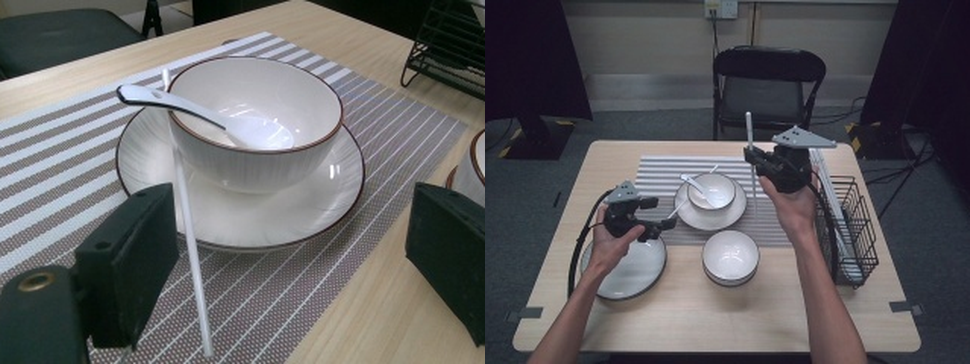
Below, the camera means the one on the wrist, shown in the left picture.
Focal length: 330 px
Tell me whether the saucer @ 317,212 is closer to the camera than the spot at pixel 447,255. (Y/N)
N.
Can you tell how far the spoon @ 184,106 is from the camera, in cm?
I'd say 19.9 centimetres.
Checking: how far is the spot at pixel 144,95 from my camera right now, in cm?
Estimated at 18.5 centimetres.
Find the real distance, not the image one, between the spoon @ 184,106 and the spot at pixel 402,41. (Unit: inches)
Looks like 18.0 inches.
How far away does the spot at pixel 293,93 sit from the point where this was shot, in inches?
10.1 inches, roughly.
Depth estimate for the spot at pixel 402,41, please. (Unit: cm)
About 50.7 centimetres.
